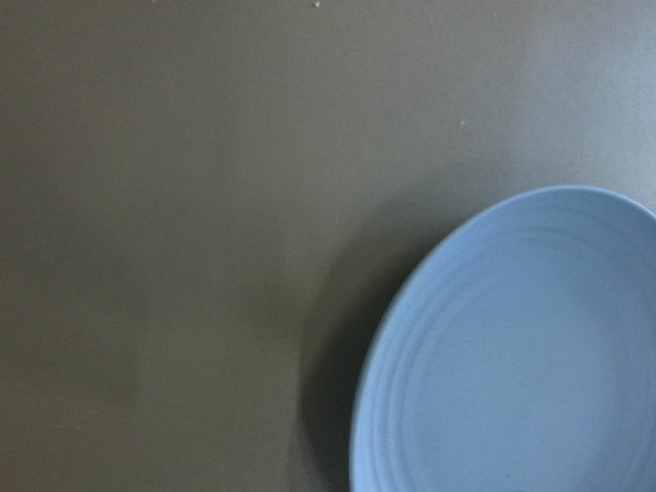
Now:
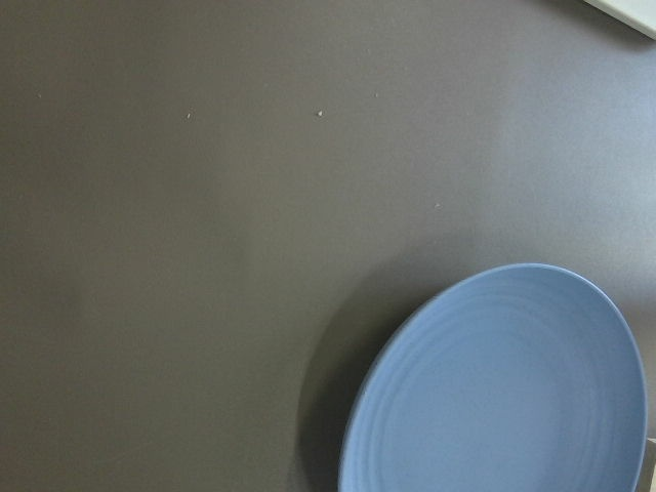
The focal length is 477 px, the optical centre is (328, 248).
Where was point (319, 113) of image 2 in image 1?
[315, 2]
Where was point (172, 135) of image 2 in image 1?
[132, 22]
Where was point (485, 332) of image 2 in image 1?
[524, 277]
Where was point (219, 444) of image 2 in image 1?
[202, 408]
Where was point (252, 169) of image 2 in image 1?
[234, 68]
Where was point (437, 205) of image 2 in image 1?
[462, 122]
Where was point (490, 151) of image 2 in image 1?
[524, 59]
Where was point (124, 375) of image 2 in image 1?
[78, 320]
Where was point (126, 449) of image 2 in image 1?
[84, 412]
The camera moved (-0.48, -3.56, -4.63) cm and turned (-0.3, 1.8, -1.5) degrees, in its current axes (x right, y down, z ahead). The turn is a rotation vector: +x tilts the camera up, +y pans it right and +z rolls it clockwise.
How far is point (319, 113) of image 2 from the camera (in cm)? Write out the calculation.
Match in image 1: (315, 2)
Lens distortion: small
Corrected for the turn = (315, 2) rotated by (0.3, -1.8, 1.5) degrees = (306, -2)
Parallax in y = -2 - 113 = -115 px
Pixels from centre = -2 - 248 = -250 px
Depth = (focal length · move down - pixels from centre · move ahead) / parallax = (477 · (-3.56) - (-250) · (-4.63)) / (-115) = (-1698.12 - 1157.5) / (-115) = -2855.62 / (-115) = 24.8 cm
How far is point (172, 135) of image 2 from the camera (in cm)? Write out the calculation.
Match in image 1: (132, 22)
Lens distortion: small
Corrected for the turn = (132, 22) rotated by (0.3, -1.8, 1.5) degrees = (120, 11)
Parallax in y = 11 - 135 = -124 px
Pixels from centre = 11 - 248 = -237 px
Depth = (focal length · move down - pixels from centre · move ahead) / parallax = (477 · (-3.56) - (-237) · (-4.63)) / (-124) = (-1698.12 - 1097.31) / (-124) = -2795.43 / (-124) = 22.5 cm
